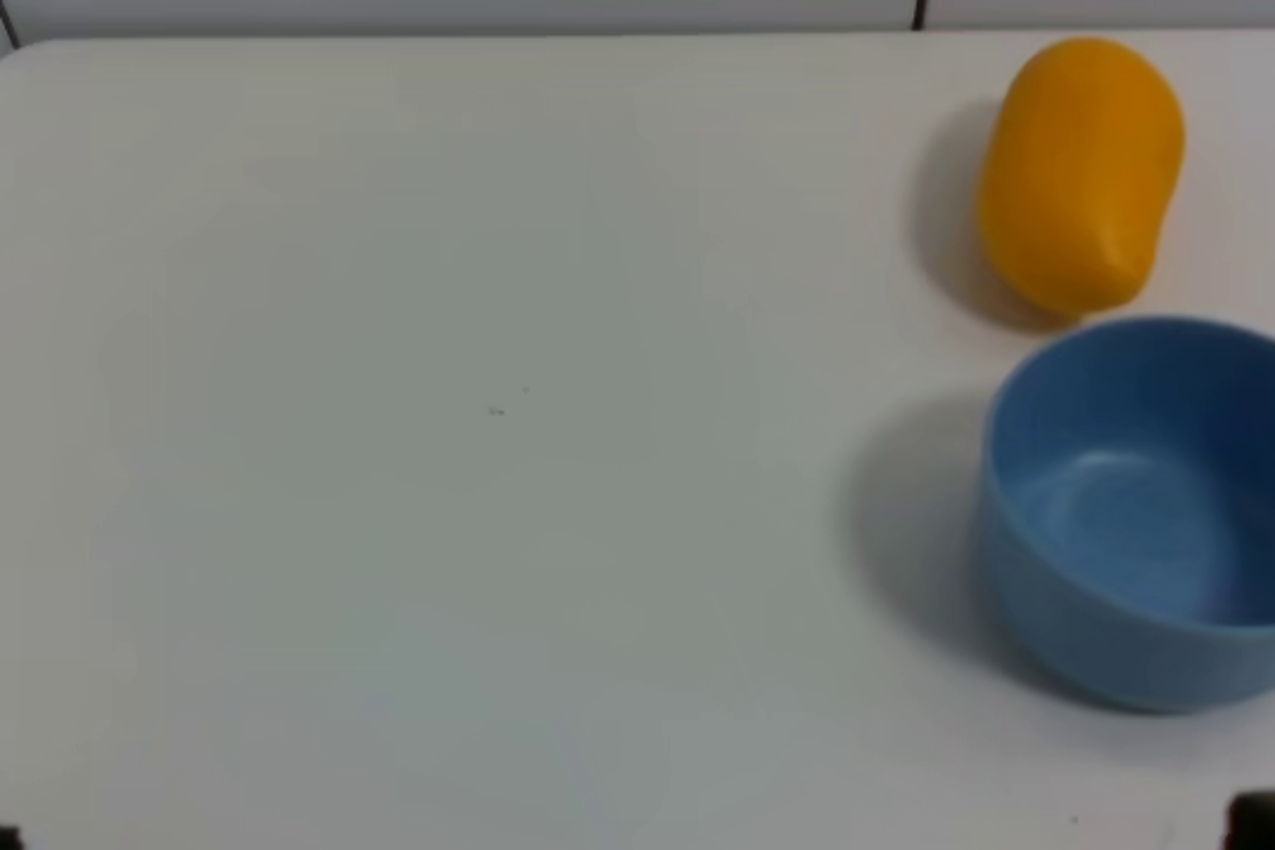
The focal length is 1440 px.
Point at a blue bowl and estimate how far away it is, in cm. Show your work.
Location: (1152, 506)
Endpoints: (1139, 316), (1139, 708)
Size in pixels = 708 - 316 = 392 px
Actual size ≈ 11.6 cm
Depth = focal length × actual size / size in pixels = 1440 × 11.6 / 392 = 42.6 cm
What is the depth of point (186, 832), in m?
0.40
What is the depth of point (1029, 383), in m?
0.43
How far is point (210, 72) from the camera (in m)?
0.62
